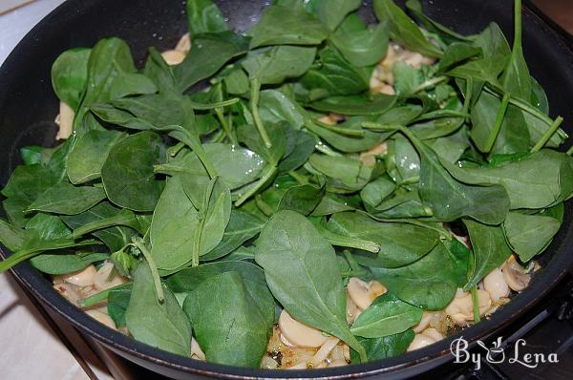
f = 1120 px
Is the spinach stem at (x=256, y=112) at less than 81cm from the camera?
Yes.
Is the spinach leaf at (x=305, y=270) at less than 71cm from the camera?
Yes.
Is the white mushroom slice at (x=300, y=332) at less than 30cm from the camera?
No.
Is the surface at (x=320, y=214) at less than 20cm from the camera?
No.
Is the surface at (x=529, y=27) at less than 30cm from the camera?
No.
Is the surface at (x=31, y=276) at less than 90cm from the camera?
Yes.
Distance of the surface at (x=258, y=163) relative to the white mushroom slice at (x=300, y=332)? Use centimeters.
9.1
